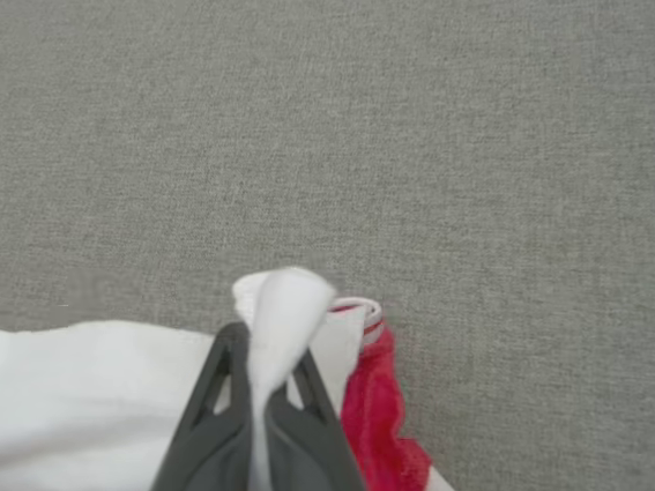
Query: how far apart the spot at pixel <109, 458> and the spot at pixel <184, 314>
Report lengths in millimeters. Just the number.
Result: 93
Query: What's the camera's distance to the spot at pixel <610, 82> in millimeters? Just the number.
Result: 220
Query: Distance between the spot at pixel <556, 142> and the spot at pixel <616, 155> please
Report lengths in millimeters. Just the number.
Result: 19
